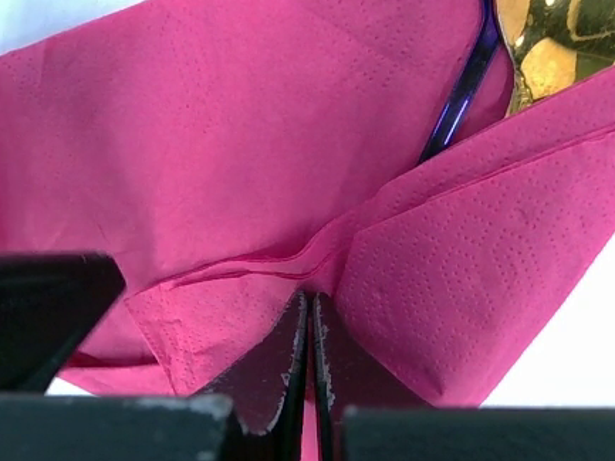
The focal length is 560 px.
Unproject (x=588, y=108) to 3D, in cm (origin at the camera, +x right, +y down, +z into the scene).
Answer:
(5.5, -2.4, 10.8)

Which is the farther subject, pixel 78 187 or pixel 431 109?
pixel 78 187

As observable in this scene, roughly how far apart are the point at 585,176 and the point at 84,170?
124mm

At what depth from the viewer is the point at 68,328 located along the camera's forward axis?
0.409ft

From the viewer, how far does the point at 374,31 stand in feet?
0.404

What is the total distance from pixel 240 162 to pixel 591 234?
0.270 ft

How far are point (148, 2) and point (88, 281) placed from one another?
0.222 feet

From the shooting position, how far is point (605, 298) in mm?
133

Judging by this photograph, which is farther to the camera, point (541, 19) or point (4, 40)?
point (4, 40)

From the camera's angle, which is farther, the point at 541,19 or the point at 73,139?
the point at 73,139

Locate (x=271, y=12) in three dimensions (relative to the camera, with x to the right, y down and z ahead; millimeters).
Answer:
(-8, -50, 127)

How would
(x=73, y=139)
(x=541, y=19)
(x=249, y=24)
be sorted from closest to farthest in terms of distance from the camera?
(x=541, y=19)
(x=249, y=24)
(x=73, y=139)

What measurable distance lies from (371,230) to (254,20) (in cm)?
5.6

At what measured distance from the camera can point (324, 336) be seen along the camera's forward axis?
0.109m

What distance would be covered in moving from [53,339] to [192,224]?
45mm

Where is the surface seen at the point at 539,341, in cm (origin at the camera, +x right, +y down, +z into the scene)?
(5.9, 2.8, 14.0)

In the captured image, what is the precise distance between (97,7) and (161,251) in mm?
64

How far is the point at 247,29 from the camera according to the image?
13.0 cm

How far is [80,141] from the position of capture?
149 millimetres

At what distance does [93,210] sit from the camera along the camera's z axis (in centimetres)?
15.5

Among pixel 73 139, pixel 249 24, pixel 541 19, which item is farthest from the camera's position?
pixel 73 139

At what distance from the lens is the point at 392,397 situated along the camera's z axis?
0.268ft

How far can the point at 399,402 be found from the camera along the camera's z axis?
0.081 metres
